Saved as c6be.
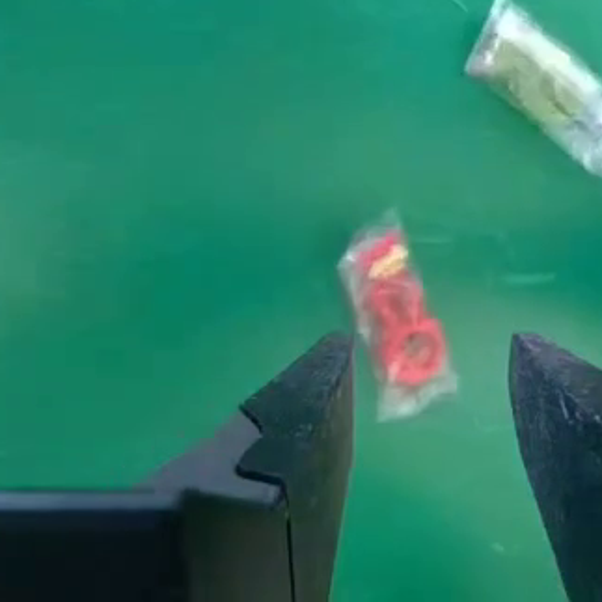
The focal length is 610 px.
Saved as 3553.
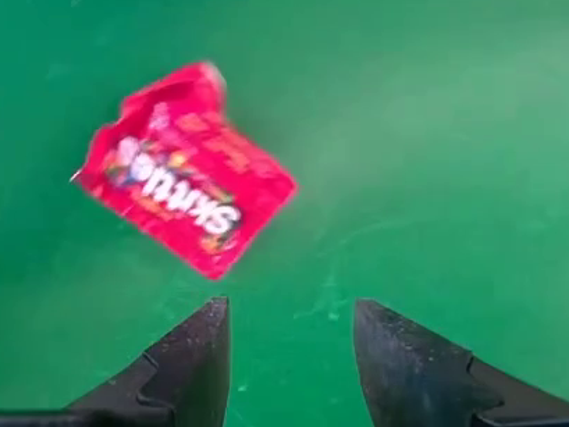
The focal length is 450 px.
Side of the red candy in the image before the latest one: right.
